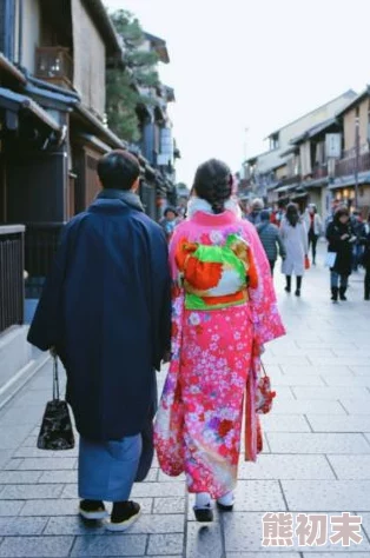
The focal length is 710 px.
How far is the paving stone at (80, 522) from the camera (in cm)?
383.0
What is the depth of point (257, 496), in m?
4.21
